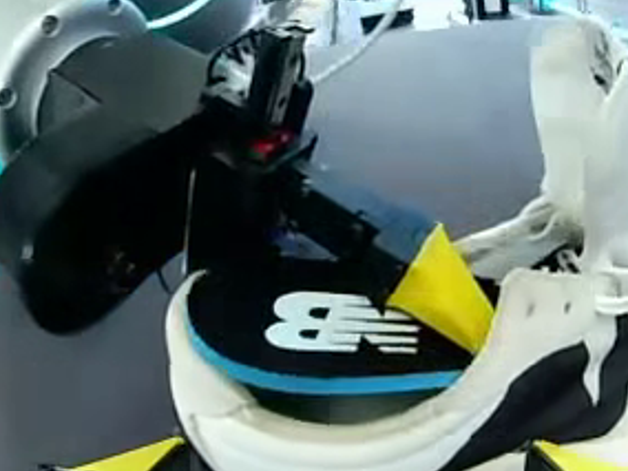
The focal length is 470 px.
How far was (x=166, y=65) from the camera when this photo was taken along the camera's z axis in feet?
0.520

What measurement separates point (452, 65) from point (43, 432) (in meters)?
0.682

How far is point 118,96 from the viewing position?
0.467ft

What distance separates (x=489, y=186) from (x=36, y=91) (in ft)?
1.074

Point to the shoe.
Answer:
[611, 328]

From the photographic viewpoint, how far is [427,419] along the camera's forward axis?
128mm

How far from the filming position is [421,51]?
0.751 m

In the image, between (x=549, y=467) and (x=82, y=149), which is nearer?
(x=549, y=467)

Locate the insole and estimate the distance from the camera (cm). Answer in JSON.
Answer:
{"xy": [312, 328], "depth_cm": 14.2}

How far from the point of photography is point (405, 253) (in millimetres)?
138

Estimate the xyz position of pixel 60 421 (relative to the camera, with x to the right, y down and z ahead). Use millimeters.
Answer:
(-175, 121, 266)

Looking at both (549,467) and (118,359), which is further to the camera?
(118,359)

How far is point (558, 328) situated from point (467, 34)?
0.837 meters

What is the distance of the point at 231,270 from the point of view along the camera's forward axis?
0.555ft

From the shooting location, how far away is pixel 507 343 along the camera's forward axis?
0.127 metres

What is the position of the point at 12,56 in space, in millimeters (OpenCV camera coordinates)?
(-123, -74, 151)

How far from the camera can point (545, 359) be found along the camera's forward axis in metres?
0.127

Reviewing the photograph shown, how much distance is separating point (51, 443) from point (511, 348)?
28.3 centimetres

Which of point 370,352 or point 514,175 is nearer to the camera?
point 370,352
